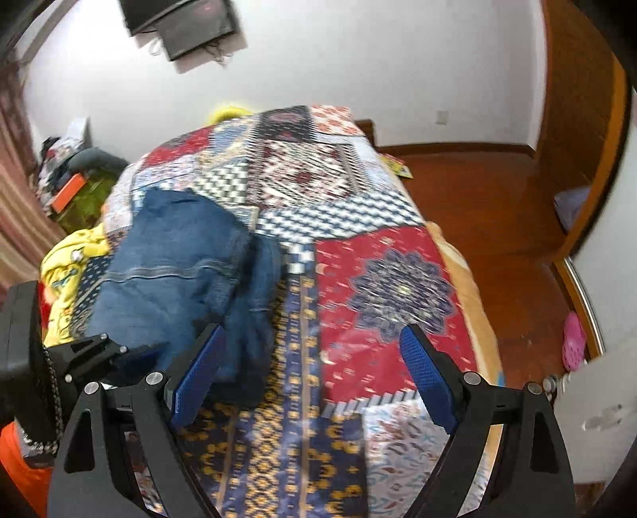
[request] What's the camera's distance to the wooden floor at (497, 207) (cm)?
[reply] 98.7 centimetres
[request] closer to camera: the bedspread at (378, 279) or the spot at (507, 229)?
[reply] the bedspread at (378, 279)
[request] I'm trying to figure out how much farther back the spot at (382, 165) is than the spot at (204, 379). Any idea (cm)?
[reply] 37.5 centimetres
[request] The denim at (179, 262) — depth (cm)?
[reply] 24.3 centimetres
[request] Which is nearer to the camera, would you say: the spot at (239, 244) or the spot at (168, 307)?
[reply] the spot at (168, 307)
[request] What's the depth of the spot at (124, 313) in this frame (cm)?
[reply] 20.9 centimetres
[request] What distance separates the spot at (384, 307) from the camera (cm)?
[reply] 23.5 centimetres
